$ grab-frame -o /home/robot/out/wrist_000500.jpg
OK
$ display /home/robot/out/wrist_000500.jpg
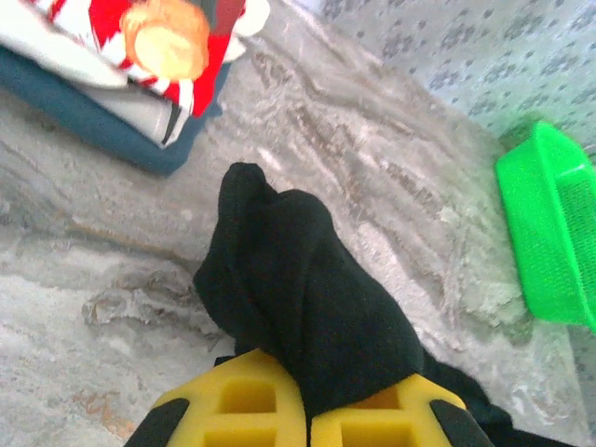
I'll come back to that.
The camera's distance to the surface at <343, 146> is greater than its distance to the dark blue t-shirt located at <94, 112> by 213 millimetres.
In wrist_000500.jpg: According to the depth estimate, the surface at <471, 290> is 541 millimetres from the camera.
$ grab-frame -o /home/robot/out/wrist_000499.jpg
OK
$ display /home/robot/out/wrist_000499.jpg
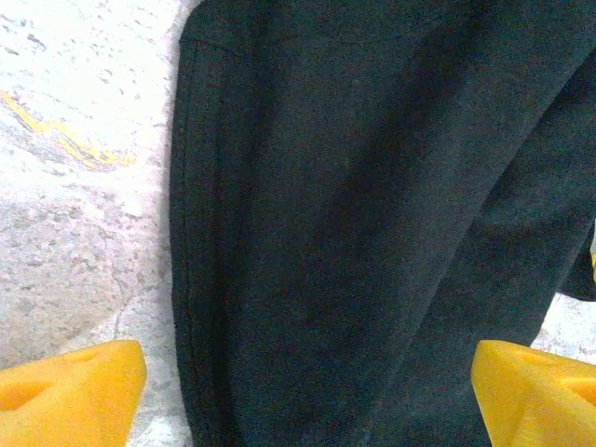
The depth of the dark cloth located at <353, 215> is 123 millimetres.
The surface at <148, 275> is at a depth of 106 millimetres.
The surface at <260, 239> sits 116 millimetres from the camera.
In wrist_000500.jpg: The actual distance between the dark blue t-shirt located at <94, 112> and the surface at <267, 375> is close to 250 millimetres.
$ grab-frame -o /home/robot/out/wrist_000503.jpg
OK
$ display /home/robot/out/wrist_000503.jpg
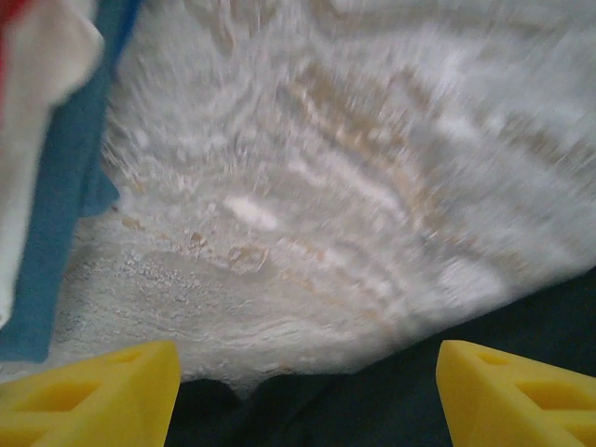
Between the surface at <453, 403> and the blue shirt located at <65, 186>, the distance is 159 millimetres.
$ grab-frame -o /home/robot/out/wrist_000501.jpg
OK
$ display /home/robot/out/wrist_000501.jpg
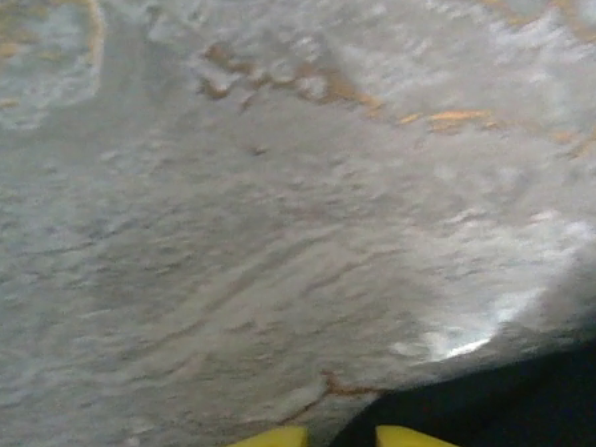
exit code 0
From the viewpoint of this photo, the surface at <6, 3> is 69 millimetres away.
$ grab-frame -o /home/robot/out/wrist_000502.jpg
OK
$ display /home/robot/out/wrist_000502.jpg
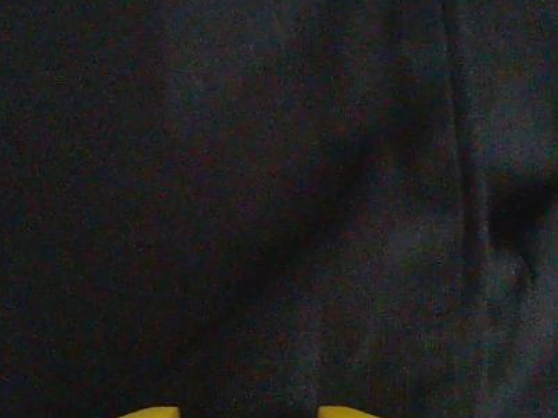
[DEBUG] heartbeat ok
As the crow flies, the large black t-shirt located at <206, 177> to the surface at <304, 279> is 27 millimetres.
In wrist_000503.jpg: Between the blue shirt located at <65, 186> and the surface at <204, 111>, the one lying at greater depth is the surface at <204, 111>.
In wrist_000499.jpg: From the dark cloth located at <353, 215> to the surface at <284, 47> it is 59 millimetres.
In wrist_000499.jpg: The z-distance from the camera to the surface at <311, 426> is 116 millimetres.
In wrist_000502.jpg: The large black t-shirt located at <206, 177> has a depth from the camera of 93 millimetres.
